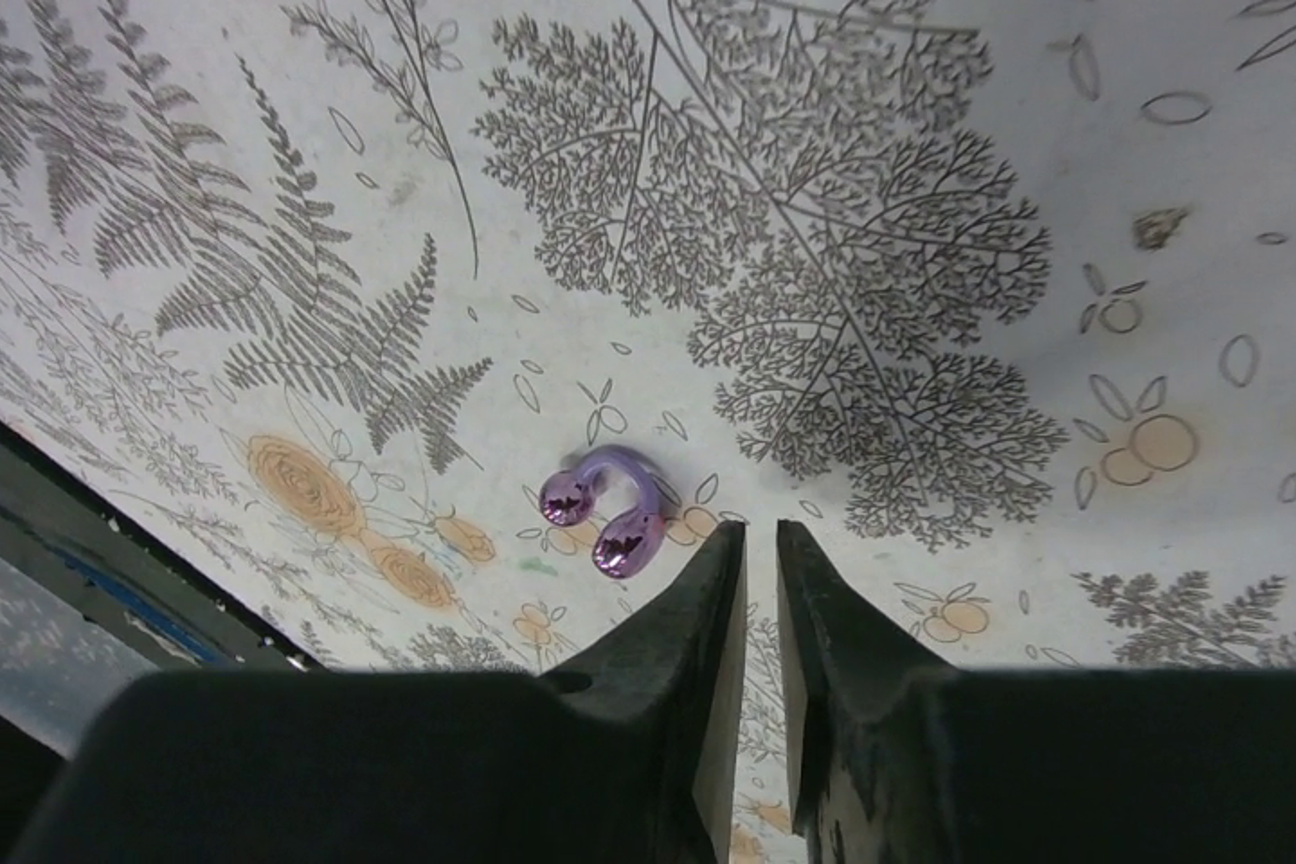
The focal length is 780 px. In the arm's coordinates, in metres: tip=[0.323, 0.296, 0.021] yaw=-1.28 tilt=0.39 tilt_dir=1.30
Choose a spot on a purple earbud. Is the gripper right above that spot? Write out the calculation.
Purple earbud: pixel (627, 544)
Where the gripper would land: (786, 485)
Offset right in the image ≈ -0.034 m
Offset up in the image ≈ -0.020 m
Image right, in the arm's axes = (cos(yaw), sin(yaw)) = (cos(-1.28), sin(-1.28)) = (0.287, -0.958)
Image up, in the arm's axes = (-sin(yaw), cos(yaw)) = (0.958, 0.287)
Move = offset right × image right + offset up × image up = -0.034 × (0.287, -0.958) + (-0.020) × (0.958, 0.287) = (-0.029, 0.027) m
Target = tip + move = (0.323, 0.296) + (-0.029, 0.027) = (0.294, 0.323) m
Distance to move = √((-0.029)² + 0.027²) = 0.040 m
Lined up (within 0.02 m)? 0.040 ≥ 0.02, so no
